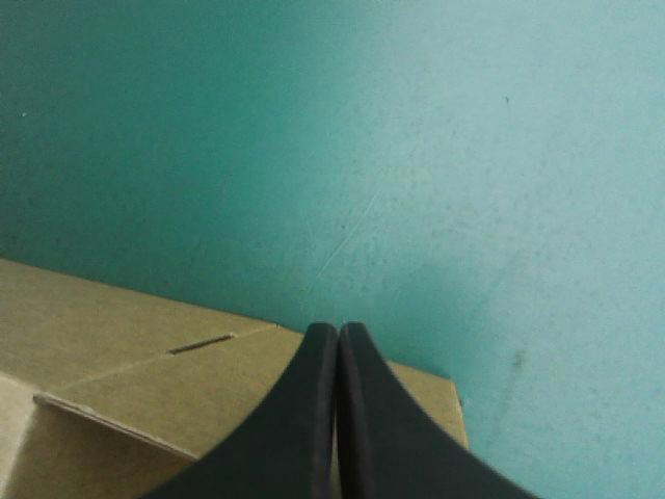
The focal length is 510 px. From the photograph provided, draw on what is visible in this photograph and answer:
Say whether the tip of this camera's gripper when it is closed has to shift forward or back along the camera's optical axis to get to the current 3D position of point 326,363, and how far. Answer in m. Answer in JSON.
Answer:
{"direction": "back", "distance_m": 0.025}

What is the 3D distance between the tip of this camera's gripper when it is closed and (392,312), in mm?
169

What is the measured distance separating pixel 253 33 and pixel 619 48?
0.685 feet

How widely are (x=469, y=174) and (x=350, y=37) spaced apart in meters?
0.11

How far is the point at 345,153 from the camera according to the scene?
0.30m

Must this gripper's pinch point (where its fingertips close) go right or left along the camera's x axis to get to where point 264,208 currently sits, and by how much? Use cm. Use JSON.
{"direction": "left", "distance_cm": 4.1}

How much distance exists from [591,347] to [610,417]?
3.6cm

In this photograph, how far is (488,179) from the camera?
0.29m

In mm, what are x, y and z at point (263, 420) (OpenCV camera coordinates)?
(-10, 30, 79)

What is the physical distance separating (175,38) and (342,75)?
0.363 feet

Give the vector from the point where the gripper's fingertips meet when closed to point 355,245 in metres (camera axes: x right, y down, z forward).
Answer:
(0.013, -0.020, 0.172)

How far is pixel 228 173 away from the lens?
31.2 cm

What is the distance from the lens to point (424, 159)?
29.3 centimetres

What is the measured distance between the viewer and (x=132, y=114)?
0.33 m

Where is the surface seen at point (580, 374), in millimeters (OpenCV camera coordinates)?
(129, 78, 269)

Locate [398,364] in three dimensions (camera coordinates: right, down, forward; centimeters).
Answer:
(3.7, 7.7, 28.4)

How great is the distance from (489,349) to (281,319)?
117 mm

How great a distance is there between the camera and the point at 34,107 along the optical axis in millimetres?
338

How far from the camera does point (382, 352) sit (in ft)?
0.94

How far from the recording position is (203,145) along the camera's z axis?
31.6 cm

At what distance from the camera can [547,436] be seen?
26.9 cm

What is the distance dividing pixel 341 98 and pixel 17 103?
21.6cm
